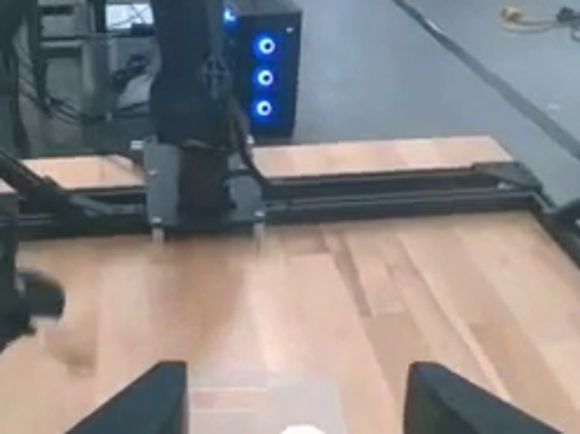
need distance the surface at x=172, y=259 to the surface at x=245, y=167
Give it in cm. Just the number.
13.9
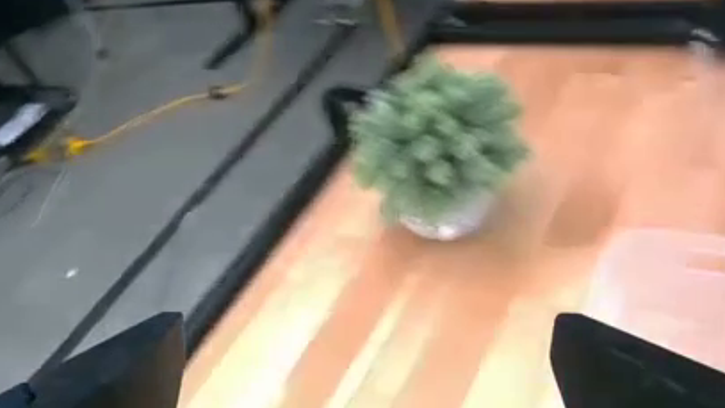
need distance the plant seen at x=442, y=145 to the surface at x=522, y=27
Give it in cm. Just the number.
37.3
